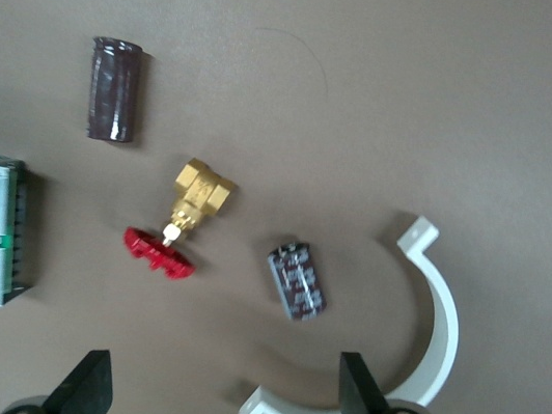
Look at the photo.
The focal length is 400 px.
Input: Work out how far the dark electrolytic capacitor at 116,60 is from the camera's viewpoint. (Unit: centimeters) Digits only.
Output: 24.6
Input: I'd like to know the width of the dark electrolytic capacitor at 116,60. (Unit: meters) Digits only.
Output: 0.028
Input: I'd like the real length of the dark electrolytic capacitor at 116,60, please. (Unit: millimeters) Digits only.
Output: 61
